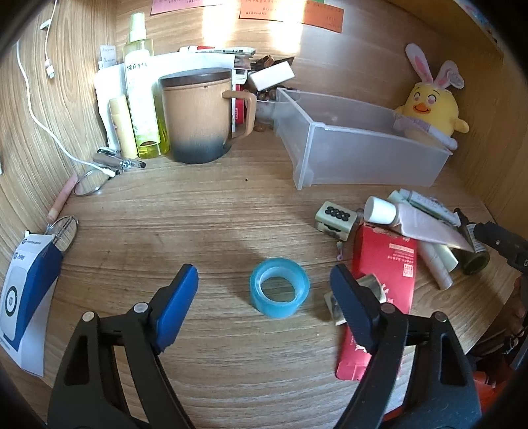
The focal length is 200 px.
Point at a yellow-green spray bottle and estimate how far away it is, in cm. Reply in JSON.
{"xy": [142, 92], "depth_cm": 18.7}
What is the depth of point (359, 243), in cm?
14.9
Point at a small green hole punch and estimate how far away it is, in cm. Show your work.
Location: (335, 219)
Edge pixels: (328, 235), (342, 206)
Span in pixels = sqrt((342 - 328)^2 + (235 - 206)^2) = 32 px
True span: about 2.9 cm
Depth = focal length * true span / span in pixels = 200 * 2.9 / 32 = 18.1 cm
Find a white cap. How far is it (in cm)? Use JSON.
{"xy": [380, 211], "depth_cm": 14.3}
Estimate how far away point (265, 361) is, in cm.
10.2
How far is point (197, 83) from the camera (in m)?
0.17
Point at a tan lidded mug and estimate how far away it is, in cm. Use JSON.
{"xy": [201, 119], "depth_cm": 19.9}
